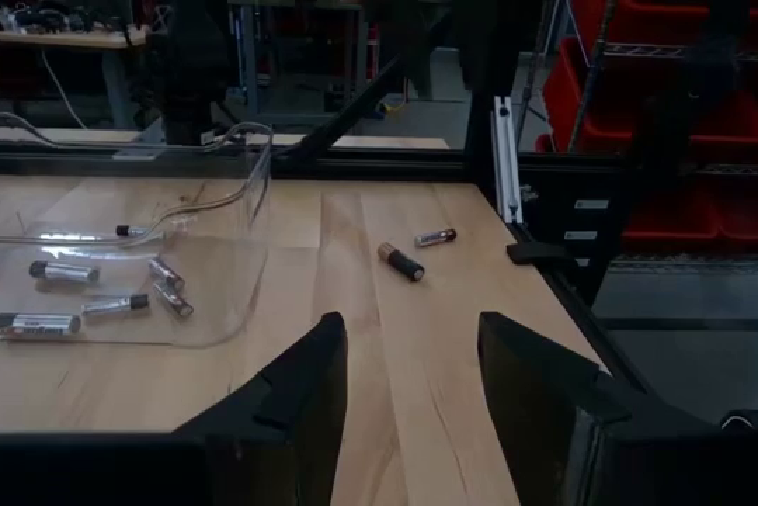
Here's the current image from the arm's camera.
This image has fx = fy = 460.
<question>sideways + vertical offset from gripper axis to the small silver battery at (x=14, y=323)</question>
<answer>left by 25.2 cm / down by 9.3 cm</answer>
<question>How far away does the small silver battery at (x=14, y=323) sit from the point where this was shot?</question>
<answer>30.9 cm</answer>
